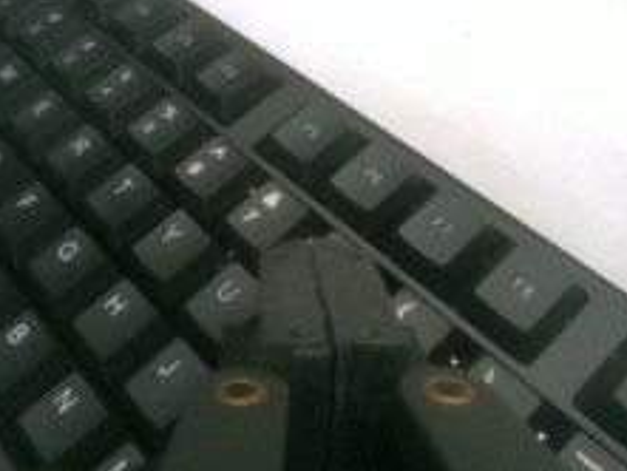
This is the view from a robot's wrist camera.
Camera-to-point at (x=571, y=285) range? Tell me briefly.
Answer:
Close to 11.9 centimeters.
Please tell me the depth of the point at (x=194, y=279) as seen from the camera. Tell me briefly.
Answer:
Close to 12.5 centimeters.
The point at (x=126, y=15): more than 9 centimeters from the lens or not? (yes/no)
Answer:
yes
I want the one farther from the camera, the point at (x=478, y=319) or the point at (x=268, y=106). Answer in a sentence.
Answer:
The point at (x=268, y=106) is deeper.
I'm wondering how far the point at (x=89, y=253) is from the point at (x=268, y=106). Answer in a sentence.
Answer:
I'd say 5.6 centimeters.
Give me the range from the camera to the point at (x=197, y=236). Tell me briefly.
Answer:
12.9 centimeters from the camera.
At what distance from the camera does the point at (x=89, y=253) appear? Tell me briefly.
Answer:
12.9 centimeters from the camera.
